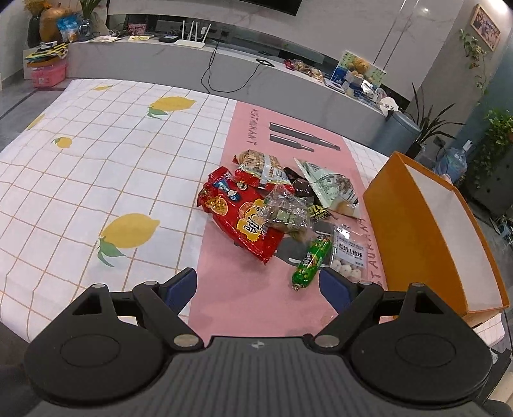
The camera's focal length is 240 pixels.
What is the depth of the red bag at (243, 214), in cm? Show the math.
True size ≈ 11.1 cm
Opposite edges: (206, 181), (278, 244)
Size in pixels = √((278 − 206)² + (244 − 181)²) = 96 px
Distance = focal length × true size / size in pixels = 240 × 11.1 / 96 = 27.8 cm
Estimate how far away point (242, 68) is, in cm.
127.2
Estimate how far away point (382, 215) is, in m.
0.35
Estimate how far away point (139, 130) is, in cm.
35.5
